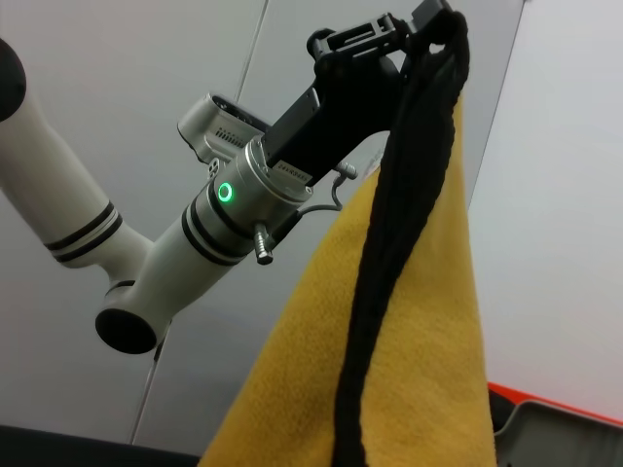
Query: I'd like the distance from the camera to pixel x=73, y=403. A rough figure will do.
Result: 27 inches.
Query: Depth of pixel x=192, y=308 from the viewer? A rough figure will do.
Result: 30 inches.
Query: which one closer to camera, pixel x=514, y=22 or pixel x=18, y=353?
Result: Pixel x=18, y=353.
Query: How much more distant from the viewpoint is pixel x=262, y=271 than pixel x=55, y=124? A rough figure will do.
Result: 4 inches.
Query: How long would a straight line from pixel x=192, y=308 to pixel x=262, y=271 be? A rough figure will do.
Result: 4 inches.
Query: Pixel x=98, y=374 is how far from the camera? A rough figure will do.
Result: 28 inches.
